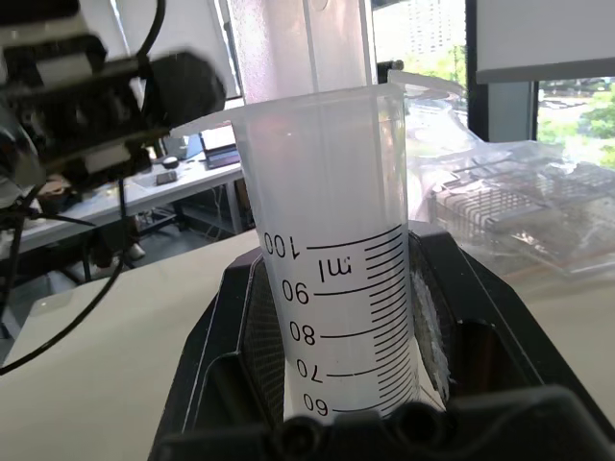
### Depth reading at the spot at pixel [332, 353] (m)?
0.081 meters

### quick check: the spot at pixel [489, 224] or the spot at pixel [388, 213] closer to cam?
the spot at pixel [388, 213]

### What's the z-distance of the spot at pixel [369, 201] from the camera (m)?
0.072 meters

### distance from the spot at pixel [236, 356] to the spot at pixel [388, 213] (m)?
0.039 meters

